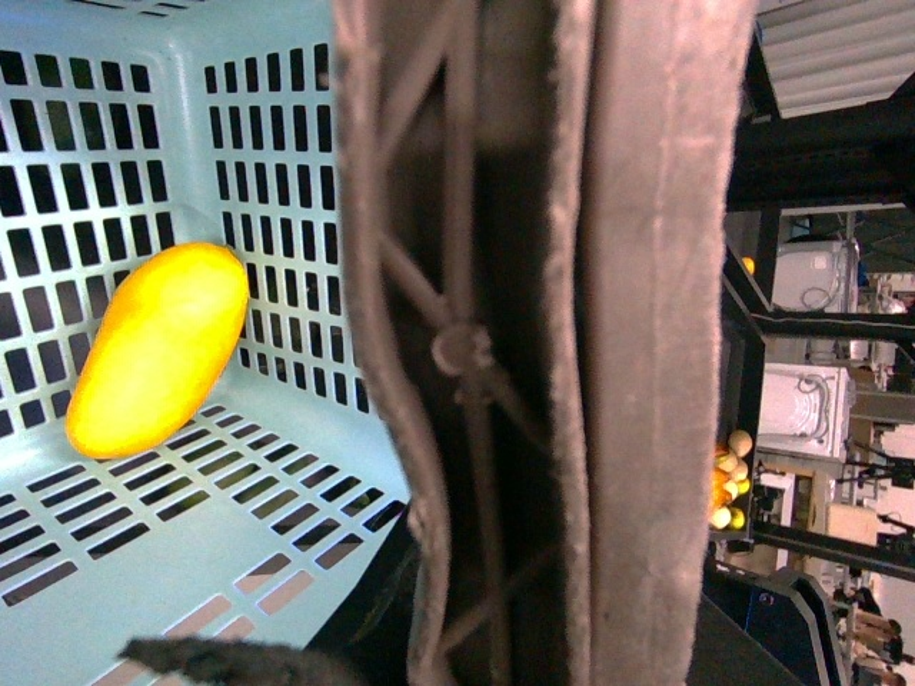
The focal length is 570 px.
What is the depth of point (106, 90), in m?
0.264
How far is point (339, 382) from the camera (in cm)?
31.0
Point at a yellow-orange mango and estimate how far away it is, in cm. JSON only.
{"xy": [156, 352], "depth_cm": 26.6}
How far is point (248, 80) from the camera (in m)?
0.272
